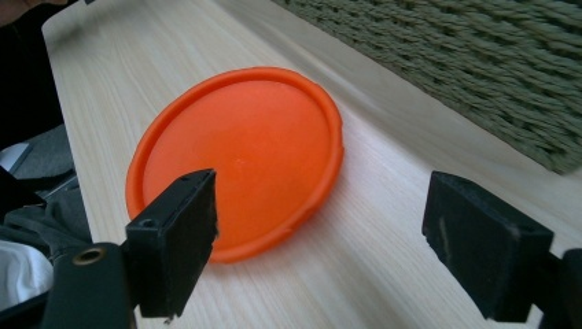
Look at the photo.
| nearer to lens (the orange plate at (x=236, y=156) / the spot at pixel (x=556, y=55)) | spot at pixel (x=556, y=55) |
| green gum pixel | Not in this picture. |
